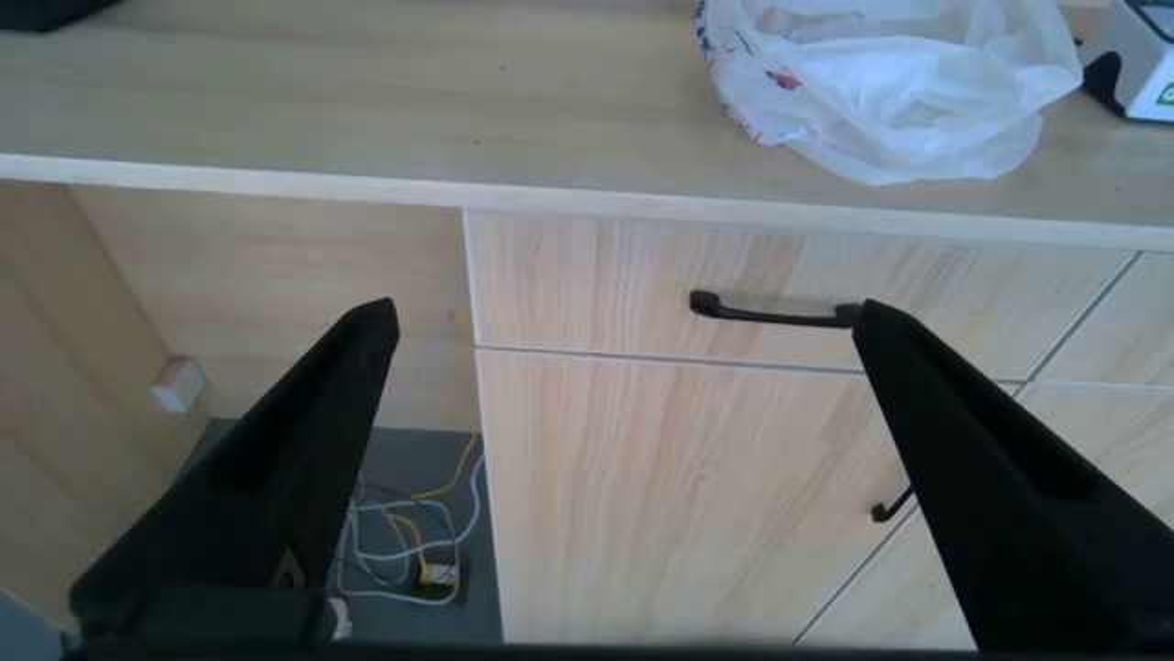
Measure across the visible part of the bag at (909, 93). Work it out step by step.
Real span ≈ 20.9 cm
Endpoints: (718, 93), (1070, 93)
Span in pixels = 1070 − 718 = 352 px
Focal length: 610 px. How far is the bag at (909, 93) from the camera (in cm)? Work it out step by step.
Depth = focal length × real span ÷ span in pixels = 610 × 20.9 ÷ 352 = 36.2 cm
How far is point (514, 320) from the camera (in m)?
0.45
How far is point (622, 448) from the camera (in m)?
0.56
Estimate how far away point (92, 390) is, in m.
1.02
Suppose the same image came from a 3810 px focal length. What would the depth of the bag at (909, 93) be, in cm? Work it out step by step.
Depth = focal length × real span ÷ span in pixels = 3810 × 20.9 ÷ 352 = 226.2 cm
